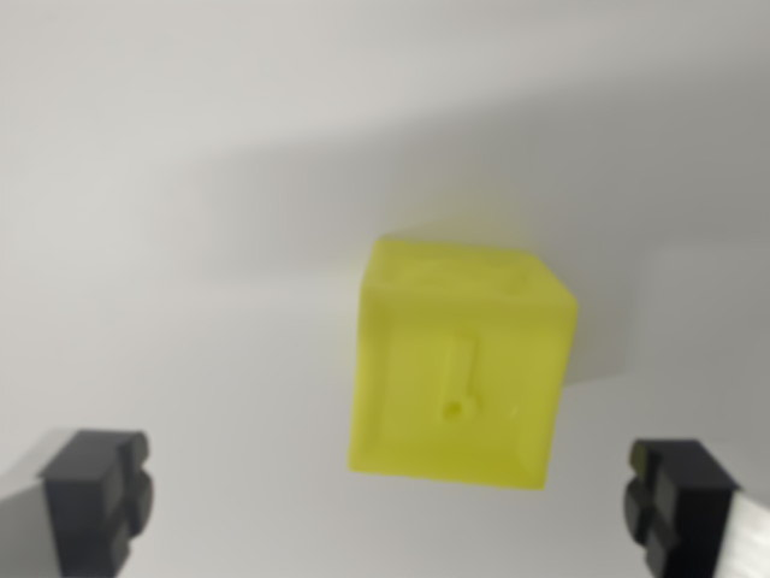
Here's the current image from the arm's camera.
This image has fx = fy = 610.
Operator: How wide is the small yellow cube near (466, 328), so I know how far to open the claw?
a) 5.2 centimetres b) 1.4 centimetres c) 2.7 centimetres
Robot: a
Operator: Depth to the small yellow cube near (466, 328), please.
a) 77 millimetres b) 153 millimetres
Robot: b
